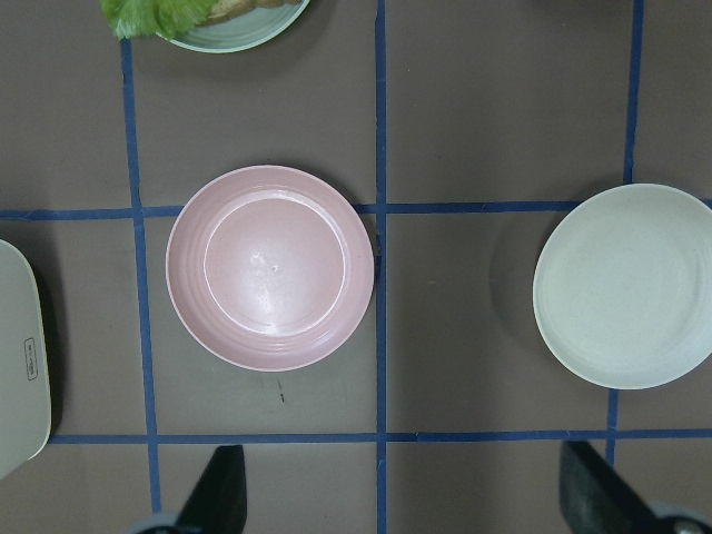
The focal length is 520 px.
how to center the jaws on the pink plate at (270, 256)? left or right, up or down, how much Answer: 104mm left, 29mm up
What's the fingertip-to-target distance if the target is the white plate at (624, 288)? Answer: 439mm
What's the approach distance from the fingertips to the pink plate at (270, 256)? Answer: 365mm
